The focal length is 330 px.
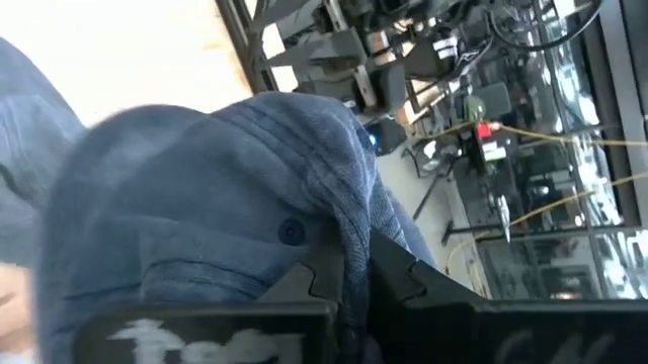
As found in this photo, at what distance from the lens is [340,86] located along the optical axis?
0.32m

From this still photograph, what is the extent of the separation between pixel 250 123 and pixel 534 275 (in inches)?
230.44

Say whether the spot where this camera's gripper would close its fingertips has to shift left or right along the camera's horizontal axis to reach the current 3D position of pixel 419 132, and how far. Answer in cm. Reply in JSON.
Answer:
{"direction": "right", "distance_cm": 128.7}

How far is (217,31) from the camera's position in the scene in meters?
0.69

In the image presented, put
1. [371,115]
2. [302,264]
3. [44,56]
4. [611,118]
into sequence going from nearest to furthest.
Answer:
[302,264]
[371,115]
[44,56]
[611,118]

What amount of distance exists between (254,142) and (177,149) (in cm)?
2.9

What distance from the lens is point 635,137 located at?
3845 millimetres

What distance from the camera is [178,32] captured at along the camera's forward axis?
606 millimetres

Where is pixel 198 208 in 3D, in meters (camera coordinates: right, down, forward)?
(-0.039, 0.009, 0.103)

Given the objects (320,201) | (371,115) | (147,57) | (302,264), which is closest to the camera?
(302,264)

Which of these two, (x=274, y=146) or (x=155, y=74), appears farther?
(x=155, y=74)

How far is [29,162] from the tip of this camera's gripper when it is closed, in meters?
0.43

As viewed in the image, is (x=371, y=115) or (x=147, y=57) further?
(x=147, y=57)

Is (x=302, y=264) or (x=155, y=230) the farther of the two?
(x=155, y=230)

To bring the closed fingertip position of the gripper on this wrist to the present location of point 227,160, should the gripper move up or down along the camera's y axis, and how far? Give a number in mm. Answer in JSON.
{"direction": "up", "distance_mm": 24}

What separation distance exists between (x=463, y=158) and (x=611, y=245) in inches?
83.66

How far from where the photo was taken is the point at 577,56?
399.1 centimetres

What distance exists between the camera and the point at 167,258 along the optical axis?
3.75 inches

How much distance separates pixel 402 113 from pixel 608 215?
421.7 cm

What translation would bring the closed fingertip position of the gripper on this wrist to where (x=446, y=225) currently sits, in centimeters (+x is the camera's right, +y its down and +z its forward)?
(178.5, 66.5, 465.8)

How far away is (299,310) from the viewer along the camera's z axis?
0.03m

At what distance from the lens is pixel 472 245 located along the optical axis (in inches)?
203.95

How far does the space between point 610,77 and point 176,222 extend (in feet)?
17.13

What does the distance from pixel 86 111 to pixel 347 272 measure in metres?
0.51

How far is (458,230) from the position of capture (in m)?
4.90

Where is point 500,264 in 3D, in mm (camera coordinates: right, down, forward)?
(2787, 1337, 5105)

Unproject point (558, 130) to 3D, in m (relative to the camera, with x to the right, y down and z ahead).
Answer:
(3.067, -0.623, 4.230)
